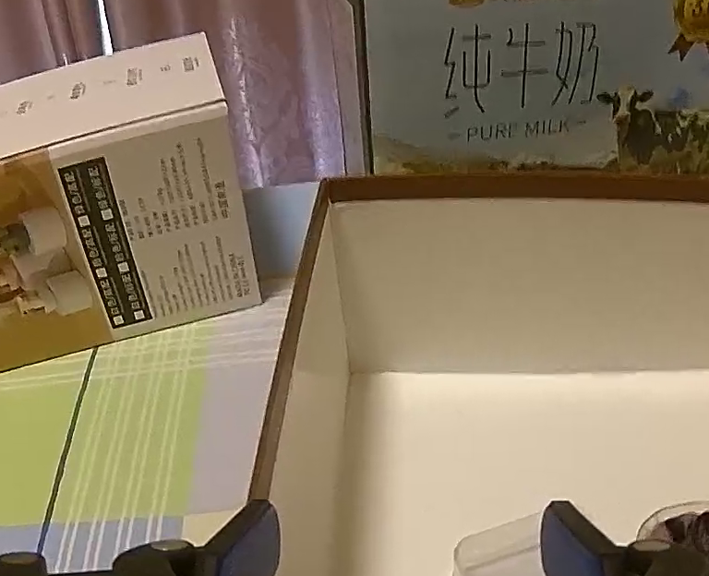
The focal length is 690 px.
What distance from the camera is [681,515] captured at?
0.789 ft

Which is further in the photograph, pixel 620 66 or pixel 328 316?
pixel 620 66

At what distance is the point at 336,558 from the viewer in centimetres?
26.8

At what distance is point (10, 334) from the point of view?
1.195ft

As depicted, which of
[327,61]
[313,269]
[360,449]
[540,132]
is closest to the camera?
[313,269]

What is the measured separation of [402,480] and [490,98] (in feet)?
0.668

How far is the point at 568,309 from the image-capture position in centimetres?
31.7

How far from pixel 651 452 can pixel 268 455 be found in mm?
204

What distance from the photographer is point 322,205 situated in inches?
10.90

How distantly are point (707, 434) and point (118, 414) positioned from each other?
30.5 centimetres

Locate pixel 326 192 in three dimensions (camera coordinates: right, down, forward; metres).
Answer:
(-0.012, -0.040, 0.288)

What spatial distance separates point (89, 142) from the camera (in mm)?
318

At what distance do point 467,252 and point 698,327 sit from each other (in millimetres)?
127

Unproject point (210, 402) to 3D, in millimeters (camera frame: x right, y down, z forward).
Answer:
(-76, 59, 351)

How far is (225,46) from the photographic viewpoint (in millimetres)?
1246

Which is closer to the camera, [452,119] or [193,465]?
[193,465]

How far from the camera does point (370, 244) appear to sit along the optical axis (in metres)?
0.304
